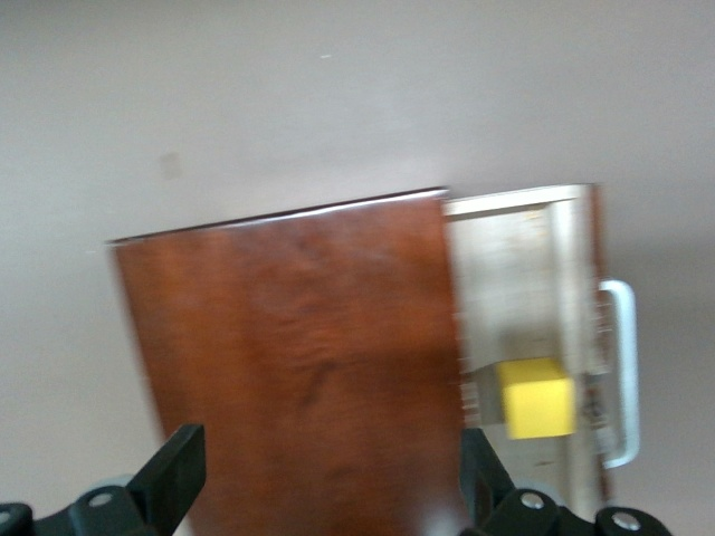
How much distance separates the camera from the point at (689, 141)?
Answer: approximately 44.0 centimeters
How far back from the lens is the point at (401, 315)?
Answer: approximately 30.6 centimeters
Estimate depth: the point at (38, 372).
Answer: approximately 62.3 centimeters
